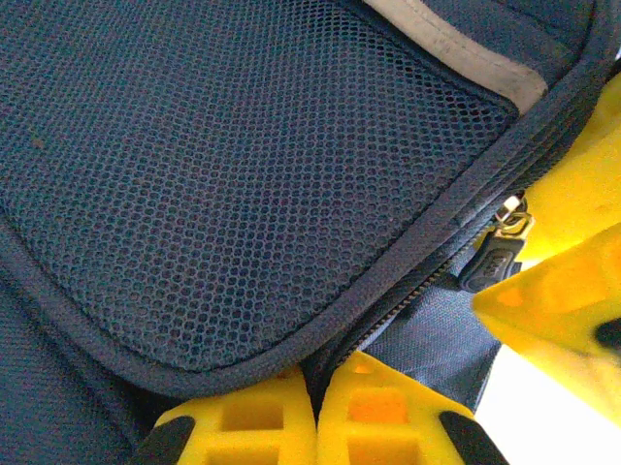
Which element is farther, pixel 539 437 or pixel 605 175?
pixel 539 437

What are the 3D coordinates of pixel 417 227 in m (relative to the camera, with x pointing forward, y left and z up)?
(0.076, -0.021, 0.001)

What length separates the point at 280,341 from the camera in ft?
0.23

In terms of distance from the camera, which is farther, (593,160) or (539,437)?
(539,437)

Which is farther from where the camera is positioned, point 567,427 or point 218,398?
point 567,427

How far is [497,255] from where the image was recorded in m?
0.11

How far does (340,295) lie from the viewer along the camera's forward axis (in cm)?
7.3

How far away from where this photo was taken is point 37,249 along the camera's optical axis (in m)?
0.08

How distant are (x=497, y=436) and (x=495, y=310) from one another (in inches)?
6.05

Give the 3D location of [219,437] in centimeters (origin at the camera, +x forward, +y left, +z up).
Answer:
(5.8, 1.4, -3.2)

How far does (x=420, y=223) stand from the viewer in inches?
2.98

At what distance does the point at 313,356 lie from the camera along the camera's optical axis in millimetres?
81

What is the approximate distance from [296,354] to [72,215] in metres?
0.06

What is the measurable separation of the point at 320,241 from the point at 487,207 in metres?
0.04

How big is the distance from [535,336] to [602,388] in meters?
0.01

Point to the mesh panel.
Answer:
(244,174)

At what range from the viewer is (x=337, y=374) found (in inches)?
3.09

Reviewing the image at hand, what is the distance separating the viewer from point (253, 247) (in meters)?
0.08
